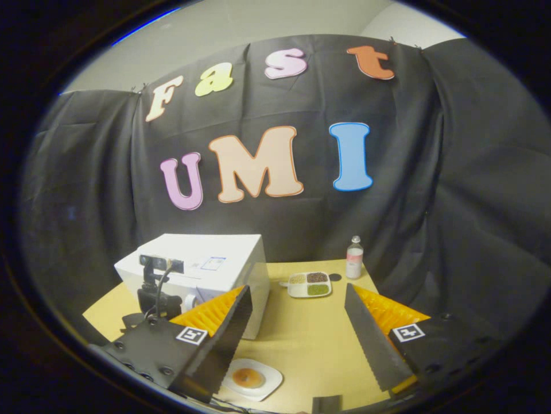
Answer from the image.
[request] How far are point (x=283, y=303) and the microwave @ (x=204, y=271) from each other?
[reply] 315mm.
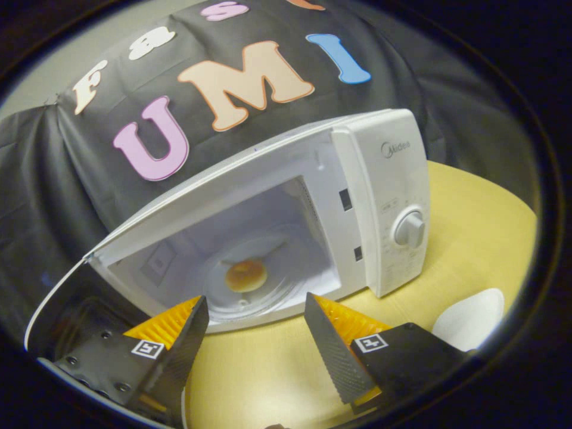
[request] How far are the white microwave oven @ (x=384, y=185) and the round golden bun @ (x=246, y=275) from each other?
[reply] 274mm.
